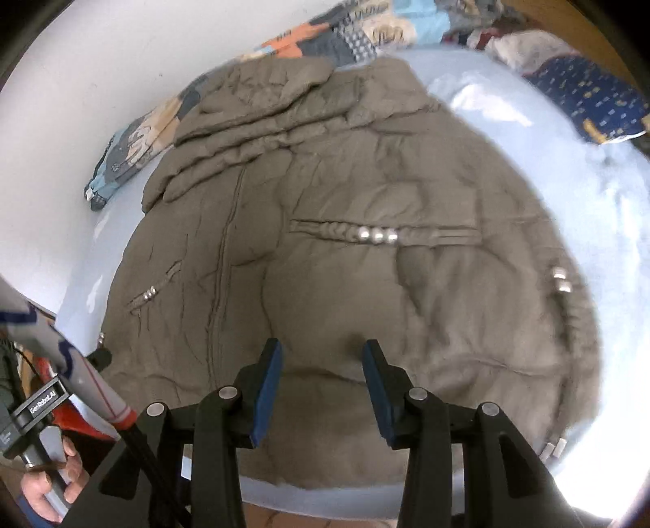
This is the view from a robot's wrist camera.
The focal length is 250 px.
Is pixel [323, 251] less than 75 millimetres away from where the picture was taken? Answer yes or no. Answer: No
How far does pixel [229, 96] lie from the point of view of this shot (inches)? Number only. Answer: 11.9
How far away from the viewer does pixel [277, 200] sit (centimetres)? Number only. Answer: 21.5
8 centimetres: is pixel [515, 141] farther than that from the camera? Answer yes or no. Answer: Yes
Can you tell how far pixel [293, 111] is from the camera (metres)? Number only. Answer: 0.244
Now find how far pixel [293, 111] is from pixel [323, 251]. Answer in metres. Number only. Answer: 0.198
